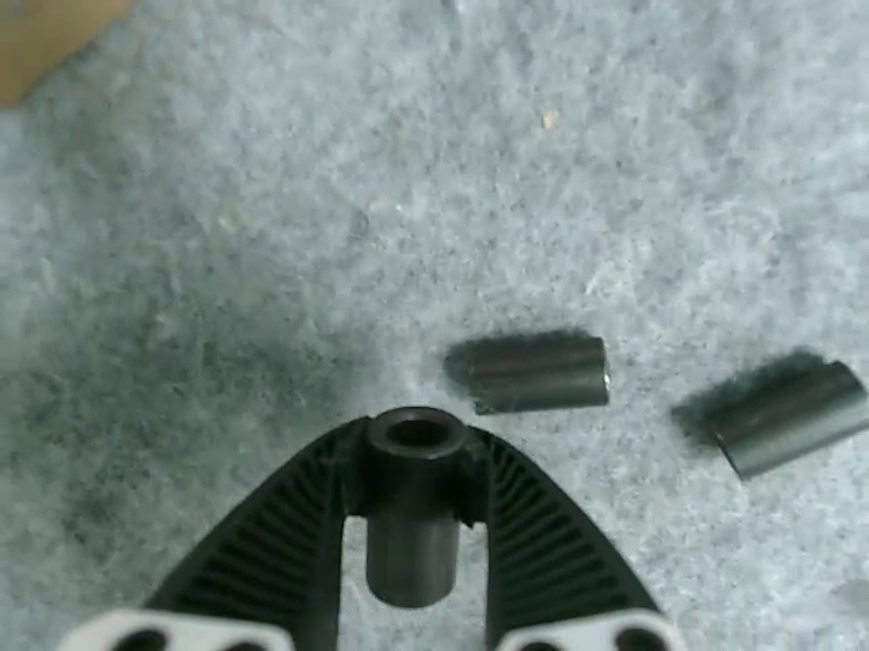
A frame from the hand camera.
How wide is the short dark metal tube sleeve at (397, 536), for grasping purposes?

About 15 millimeters across.

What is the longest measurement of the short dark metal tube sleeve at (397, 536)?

I'd guess 37 millimeters.

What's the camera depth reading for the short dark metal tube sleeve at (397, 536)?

Somewhere near 111 millimeters.

